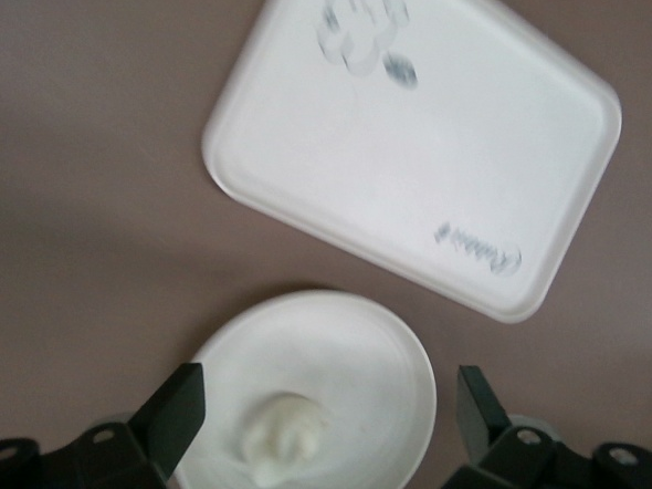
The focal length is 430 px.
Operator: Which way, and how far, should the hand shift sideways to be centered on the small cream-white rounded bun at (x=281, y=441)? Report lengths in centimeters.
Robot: 4.7 centimeters to the left, approximately.
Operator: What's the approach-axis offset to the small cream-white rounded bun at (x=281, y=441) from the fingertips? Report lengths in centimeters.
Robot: That'd be 14.5 centimeters.
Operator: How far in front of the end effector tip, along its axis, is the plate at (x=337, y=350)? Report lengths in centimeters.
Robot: Estimated 16.3 centimeters.
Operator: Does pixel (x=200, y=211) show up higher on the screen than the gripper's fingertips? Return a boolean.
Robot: True.
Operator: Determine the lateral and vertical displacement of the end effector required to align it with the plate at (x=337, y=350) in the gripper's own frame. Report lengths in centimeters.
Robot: It's 0.5 centimeters to the left and 4.6 centimeters down in the gripper's frame.
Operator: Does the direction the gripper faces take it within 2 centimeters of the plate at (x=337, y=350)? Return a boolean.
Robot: false
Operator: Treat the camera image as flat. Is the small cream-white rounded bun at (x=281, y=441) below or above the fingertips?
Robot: The small cream-white rounded bun at (x=281, y=441) appears below the fingertips in the camera image.
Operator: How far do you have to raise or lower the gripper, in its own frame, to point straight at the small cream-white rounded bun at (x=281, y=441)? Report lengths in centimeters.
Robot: You'd move 11.0 centimeters down.
